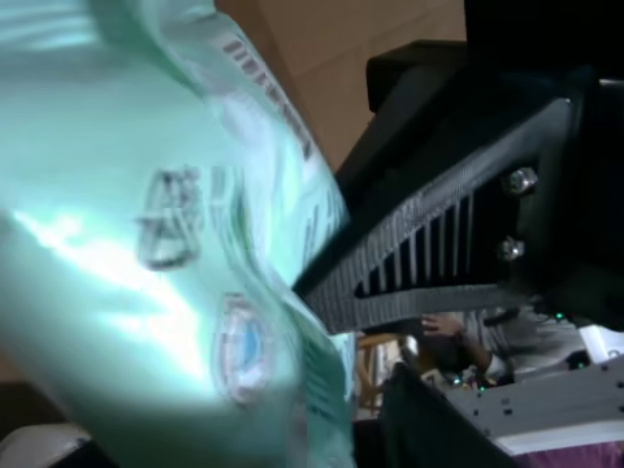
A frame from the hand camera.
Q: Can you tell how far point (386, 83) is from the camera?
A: 12 centimeters or so.
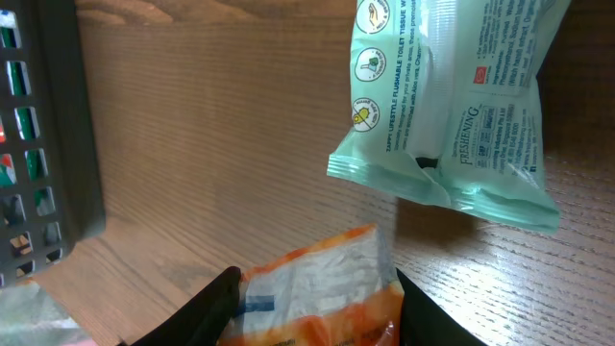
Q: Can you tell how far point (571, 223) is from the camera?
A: 11 centimeters or so.
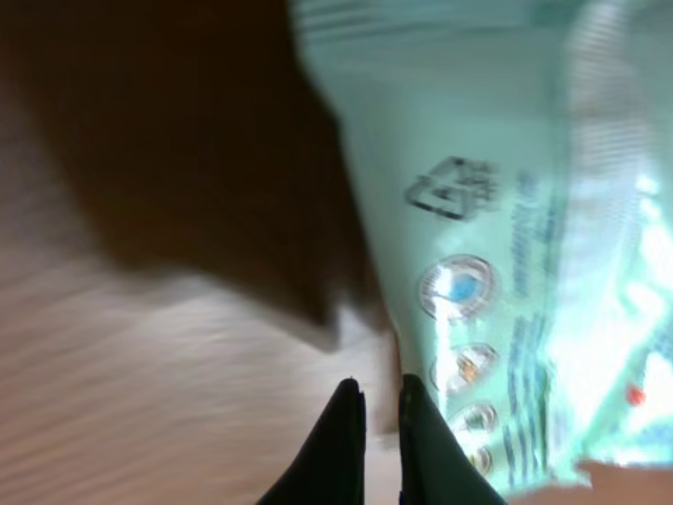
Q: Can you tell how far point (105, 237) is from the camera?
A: 8 centimeters or so.
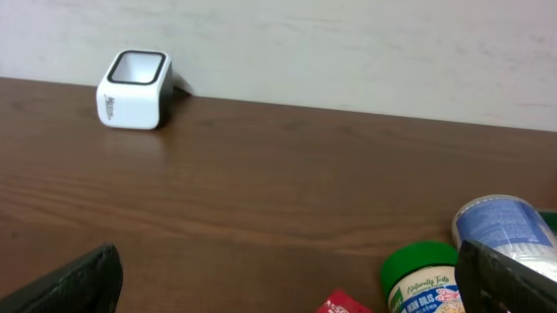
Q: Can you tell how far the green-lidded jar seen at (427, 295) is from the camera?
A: 22 centimeters or so.
